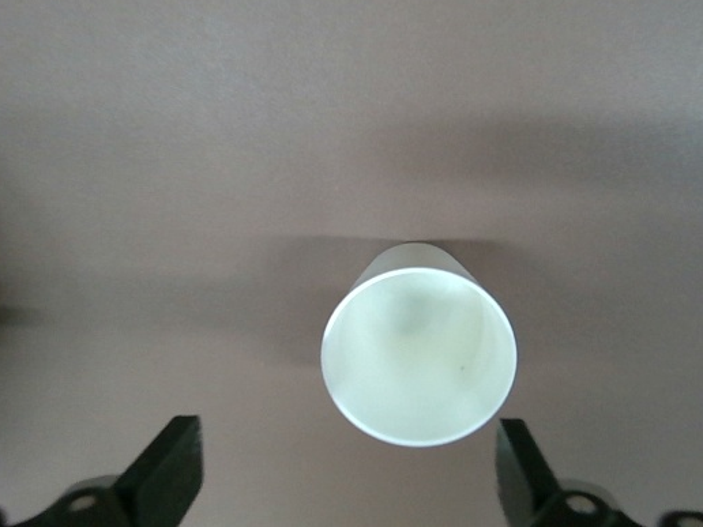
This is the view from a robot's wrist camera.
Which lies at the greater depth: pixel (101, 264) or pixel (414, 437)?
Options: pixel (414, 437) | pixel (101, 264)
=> pixel (101, 264)
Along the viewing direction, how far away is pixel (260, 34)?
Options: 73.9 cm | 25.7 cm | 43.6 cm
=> 25.7 cm
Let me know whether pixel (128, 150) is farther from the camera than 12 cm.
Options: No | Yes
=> Yes
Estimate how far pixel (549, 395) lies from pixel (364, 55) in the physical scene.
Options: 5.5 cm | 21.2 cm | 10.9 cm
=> 21.2 cm
